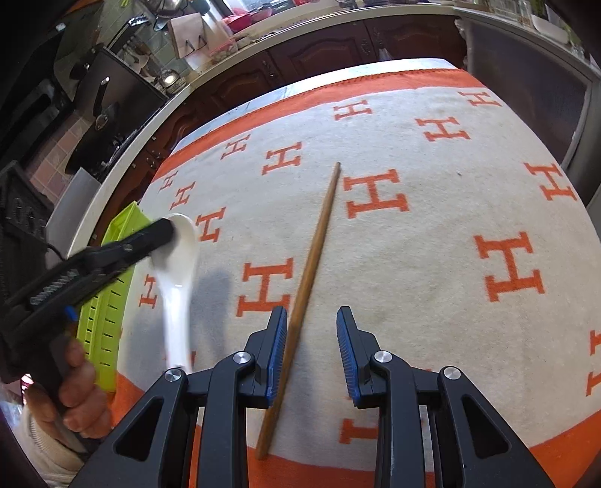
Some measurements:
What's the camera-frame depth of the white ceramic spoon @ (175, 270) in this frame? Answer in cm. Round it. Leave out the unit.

14

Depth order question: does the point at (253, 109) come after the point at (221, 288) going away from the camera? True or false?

true

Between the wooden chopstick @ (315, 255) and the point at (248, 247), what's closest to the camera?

wooden chopstick @ (315, 255)

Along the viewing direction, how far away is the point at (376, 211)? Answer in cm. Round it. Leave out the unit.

16

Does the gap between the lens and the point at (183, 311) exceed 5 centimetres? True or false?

true

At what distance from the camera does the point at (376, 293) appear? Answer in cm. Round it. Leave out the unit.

14

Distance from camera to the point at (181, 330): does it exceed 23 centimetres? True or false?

false

